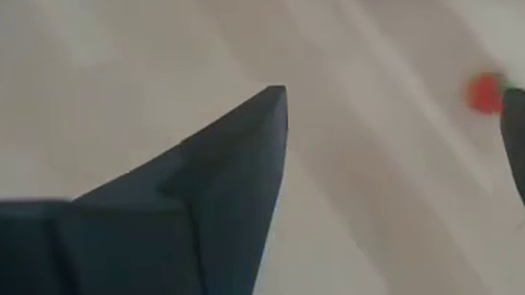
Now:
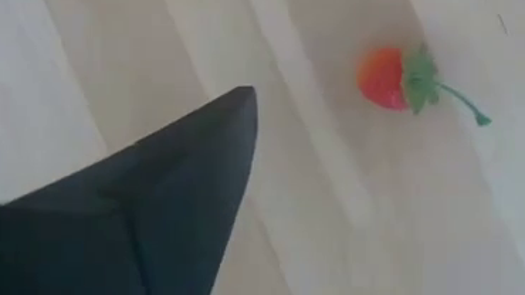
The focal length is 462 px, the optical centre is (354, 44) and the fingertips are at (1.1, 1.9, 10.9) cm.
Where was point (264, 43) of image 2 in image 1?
[402, 90]
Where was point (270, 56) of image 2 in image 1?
[408, 97]
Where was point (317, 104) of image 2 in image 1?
[443, 120]
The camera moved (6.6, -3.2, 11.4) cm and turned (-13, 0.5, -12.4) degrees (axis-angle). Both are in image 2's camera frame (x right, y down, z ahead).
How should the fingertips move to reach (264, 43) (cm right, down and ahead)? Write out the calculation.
Same point in image 1: (402, 90)
Lens distortion: small
With the camera's turn undone = (402, 90) rotated by (13, -0.5, 12.4) degrees = (398, -6)
Parallax in x = 398 − 264 = 134 px
Pixels from centre = 398 − 354 = 44 px
Depth = (focal length × move right − pixels from centre × move ahead) / parallax = (462 × 6.6 − 44 × 11.4) / 134 = (3049.2 − 501.6) / 134 = 2547.6 / 134 = 19.0 cm
Right of the camera = (x − centre x) × depth / focal length = (264 − 354) × 19.0 / 462 = -3.7 cm
Down from the camera = (y − centre y) × depth / focal length = (43 − 44) × 19.0 / 462 = 0.0 cm
From the fingertips = (right, down, depth) − fingertips = (-3.7, 0.0, 19.0) − (1.1, 1.9, 10.9) = (-4.8, -1.9, 8.1) cm
Between the fingers? no
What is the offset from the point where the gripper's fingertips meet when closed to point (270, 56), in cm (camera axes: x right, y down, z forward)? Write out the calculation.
Same point in image 1: (408, 97)
Lens distortion: small
With the camera's turn undone = (408, 97) rotated by (13, -0.5, 12.4) degrees = (403, 2)
Parallax in x = 403 − 270 = 133 px
Pixels from centre = 403 − 354 = 49 px
Depth = (focal length × move right − pixels from centre × move ahead) / parallax = (462 × 6.6 − 49 × 11.4) / 133 = (3049.2 − 558.6) / 133 = 2490.6 / 133 = 18.7 cm
Right of the camera = (x − centre x) × depth / focal length = (270 − 354) × 18.7 / 462 = -3.4 cm
Down from the camera = (y − centre y) × depth / focal length = (56 − 44) × 18.7 / 462 = 0.5 cm
From the fingertips = (right, down, depth) − fingertips = (-3.4, 0.5, 18.7) − (1.1, 1.9, 10.9) = (-4.5, -1.4, 7.8) cm
Between the fingers? no
